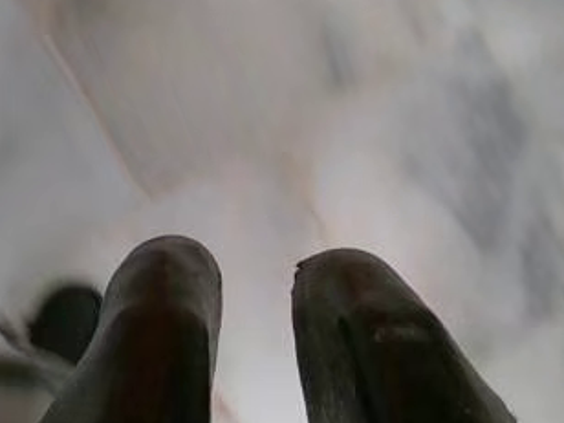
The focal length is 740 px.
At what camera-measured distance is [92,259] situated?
2.074ft

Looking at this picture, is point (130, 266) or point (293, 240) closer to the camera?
point (130, 266)

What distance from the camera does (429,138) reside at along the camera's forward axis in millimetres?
688

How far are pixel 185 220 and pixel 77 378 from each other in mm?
583

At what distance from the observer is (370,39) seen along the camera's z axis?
675 mm

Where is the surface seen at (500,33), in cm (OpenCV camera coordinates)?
(19.8, -16.2, 70.1)

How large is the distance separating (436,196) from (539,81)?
0.145 m

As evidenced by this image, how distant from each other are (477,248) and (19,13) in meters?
0.461

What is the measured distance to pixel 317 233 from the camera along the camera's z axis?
669 mm

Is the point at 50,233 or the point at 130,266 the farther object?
the point at 50,233

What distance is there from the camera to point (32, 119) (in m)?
0.621

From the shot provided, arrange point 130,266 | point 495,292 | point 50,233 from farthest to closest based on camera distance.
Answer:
point 495,292 > point 50,233 > point 130,266

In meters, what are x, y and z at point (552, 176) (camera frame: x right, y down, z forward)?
(0.249, -0.032, 0.715)

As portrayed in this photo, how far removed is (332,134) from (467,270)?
179 mm

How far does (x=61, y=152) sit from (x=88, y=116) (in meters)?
0.040

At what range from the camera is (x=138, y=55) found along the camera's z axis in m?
0.636

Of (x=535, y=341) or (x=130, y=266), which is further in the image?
(x=535, y=341)

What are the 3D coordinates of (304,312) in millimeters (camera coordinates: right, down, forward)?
(3, 13, 92)

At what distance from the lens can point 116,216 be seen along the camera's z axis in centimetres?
63.6

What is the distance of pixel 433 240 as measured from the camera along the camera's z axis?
0.692 meters

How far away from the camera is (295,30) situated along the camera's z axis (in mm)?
661

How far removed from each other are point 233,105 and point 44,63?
168 millimetres

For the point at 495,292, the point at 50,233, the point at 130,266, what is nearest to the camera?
the point at 130,266
